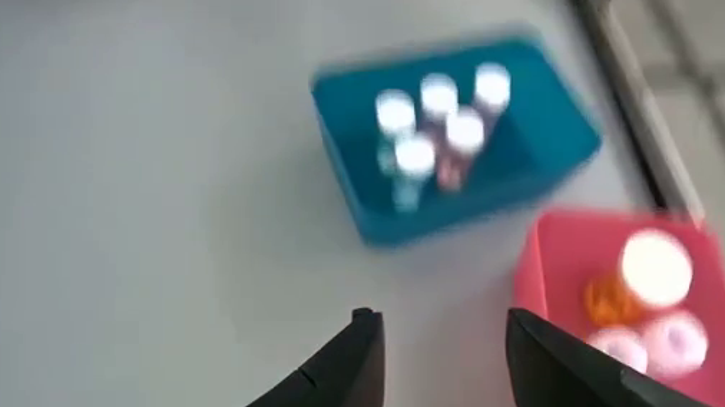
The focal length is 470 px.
**How far should you strafe to line up with the red bin located at <555, 265>, in metres?**
right by 0.096

**How far must the jaws travel forward to reach the level of the blue bin located at <443, 217>, in metres? Digits only.**
0.215

**tcp to the red bin located at <555, 265> along the approach axis, how far
I need it in metres. Digits only.**
0.224

**Is the pointing axis of your fingers within 0.02 meters of the blue bin located at <443, 217>?**
no

